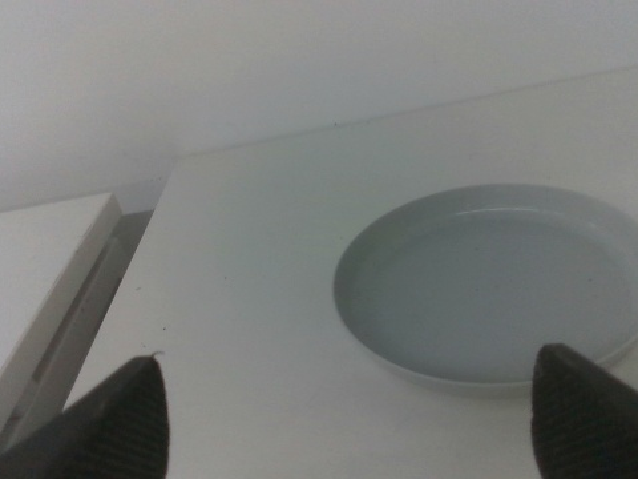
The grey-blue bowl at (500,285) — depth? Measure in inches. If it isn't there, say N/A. 14.3
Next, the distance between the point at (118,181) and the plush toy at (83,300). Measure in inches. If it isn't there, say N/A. N/A
